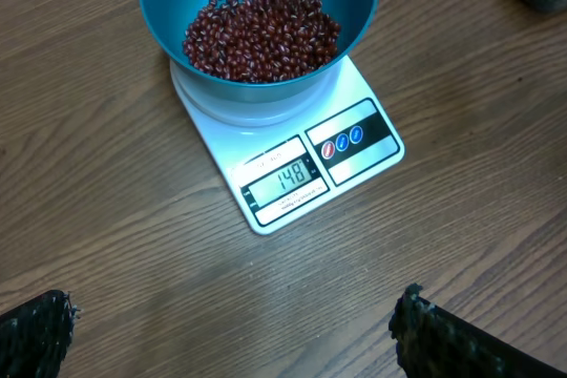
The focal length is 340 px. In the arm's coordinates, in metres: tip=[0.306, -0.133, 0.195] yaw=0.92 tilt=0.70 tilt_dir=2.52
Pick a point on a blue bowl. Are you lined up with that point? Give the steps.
Blue bowl: at (169, 15)
Going straight down, the gripper lands at: (242, 285)
Gap right in the image ≈ -0.057 m
Gap up in the image ≈ 0.207 m
Image right, in the arm's axes = (cos(yaw), sin(yaw)) = (cos(0.92), sin(0.92)) = (0.606, 0.796)
Image up, in the arm's axes = (-sin(yaw), cos(yaw)) = (-0.796, 0.606)
Move = gap right * image right + gap up * image up = -0.057 * (0.606, 0.796) + 0.207 * (-0.796, 0.606) = (-0.199, 0.080) m
Goal = tip + move = (0.306, -0.133) + (-0.199, 0.080) = (0.107, -0.053) m
Length of the move = sqrt((-0.199)^2 + 0.080^2) = 0.214 m
Lined up (within 0.02 m)? 0.214 >= 0.02, so no
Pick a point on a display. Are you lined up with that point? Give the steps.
Display: at (291, 176)
Going straight down, the gripper lands at: (242, 285)
Gap right in the image ≈ 0.042 m
Gap up in the image ≈ 0.091 m
Image right, in the arm's axes = (cos(yaw), sin(yaw)) = (cos(0.92), sin(0.92)) = (0.606, 0.796)
Image up, in the arm's axes = (-sin(yaw), cos(yaw)) = (-0.796, 0.606)
Move = gap right * image right + gap up * image up = 0.042 * (0.606, 0.796) + 0.091 * (-0.796, 0.606) = (-0.047, 0.089) m
Goal = tip + move = (0.306, -0.133) + (-0.047, 0.089) = (0.259, -0.044) m
Length of the move = sqrt((-0.047)^2 + 0.089^2) = 0.101 m
Lined up (within 0.02 m)? 0.101 >= 0.02, so no
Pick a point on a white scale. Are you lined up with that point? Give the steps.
White scale: at (300, 146)
Going straight down, the gripper lands at: (242, 285)
Gap right in the image ≈ 0.051 m
Gap up in the image ≈ 0.117 m
Image right, in the arm's axes = (cos(yaw), sin(yaw)) = (cos(0.92), sin(0.92)) = (0.606, 0.796)
Image up, in the arm's axes = (-sin(yaw), cos(yaw)) = (-0.796, 0.606)
Move = gap right * image right + gap up * image up = 0.051 * (0.606, 0.796) + 0.117 * (-0.796, 0.606) = (-0.062, 0.111) m
Goal = tip + move = (0.306, -0.133) + (-0.062, 0.111) = (0.244, -0.022) m
Length of the move = sqrt((-0.062)^2 + 0.111^2) = 0.127 m
Lined up (within 0.02 m)? 0.127 >= 0.02, so no
